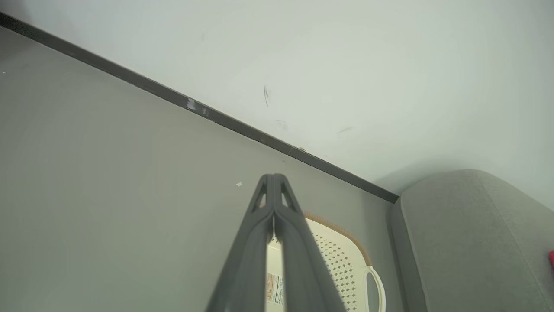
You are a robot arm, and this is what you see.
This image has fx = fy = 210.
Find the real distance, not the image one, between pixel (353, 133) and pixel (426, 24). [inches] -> Approx. 12.8 inches
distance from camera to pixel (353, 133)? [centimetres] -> Approx. 66.1 centimetres
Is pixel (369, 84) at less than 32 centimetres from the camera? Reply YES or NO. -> NO
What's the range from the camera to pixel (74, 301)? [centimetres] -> Approx. 31.8 centimetres
